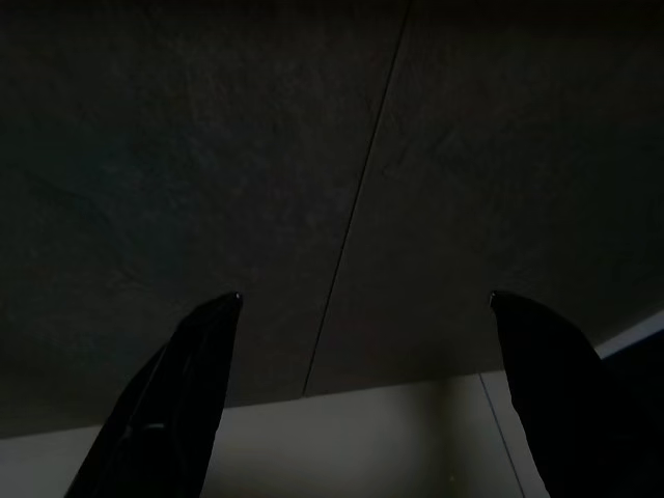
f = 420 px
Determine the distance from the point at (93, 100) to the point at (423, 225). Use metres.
Best guess: 0.255 metres.
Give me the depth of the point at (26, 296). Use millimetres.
Estimated at 360 millimetres.
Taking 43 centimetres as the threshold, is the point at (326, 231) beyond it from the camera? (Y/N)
N
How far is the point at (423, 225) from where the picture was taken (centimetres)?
36.1 centimetres or so.
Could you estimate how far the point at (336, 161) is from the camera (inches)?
The point at (336, 161) sits about 11.1 inches away.
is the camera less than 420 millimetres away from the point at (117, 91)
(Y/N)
Y
